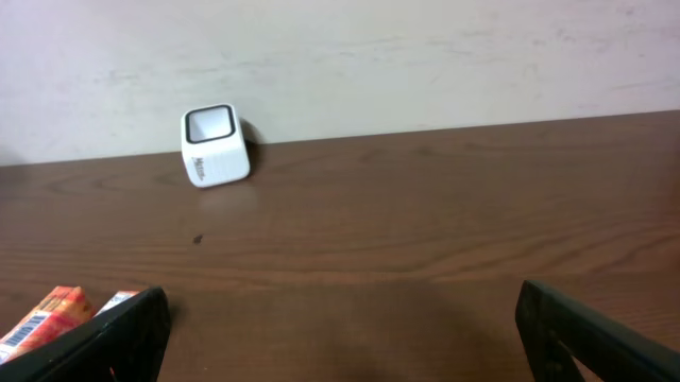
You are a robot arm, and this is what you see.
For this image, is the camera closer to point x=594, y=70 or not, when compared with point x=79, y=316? no
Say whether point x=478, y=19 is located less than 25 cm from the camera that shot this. no
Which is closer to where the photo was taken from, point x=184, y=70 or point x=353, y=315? point x=353, y=315
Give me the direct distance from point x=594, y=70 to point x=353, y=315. roughly 54.6 cm
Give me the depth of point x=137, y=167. roughly 59.6 cm
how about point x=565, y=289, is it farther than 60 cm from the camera no
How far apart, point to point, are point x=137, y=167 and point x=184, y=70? roughly 18.7 cm
